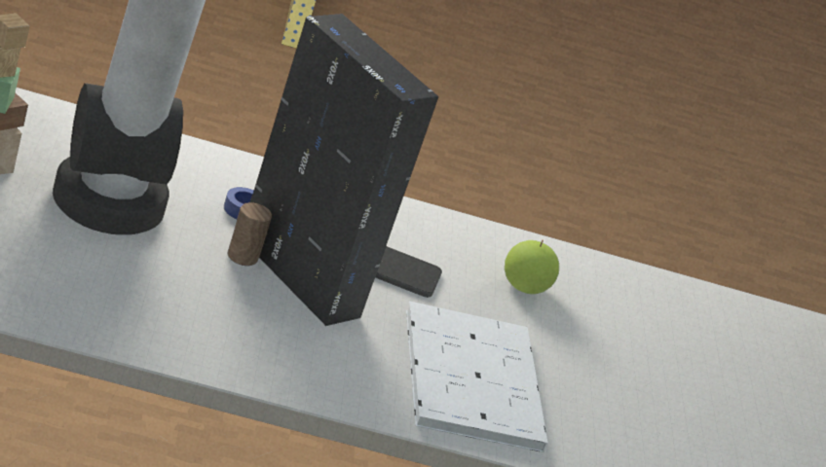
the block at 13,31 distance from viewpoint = 2.13 meters
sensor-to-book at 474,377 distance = 2.16 meters
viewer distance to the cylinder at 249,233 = 2.21 meters
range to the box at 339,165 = 2.12 meters
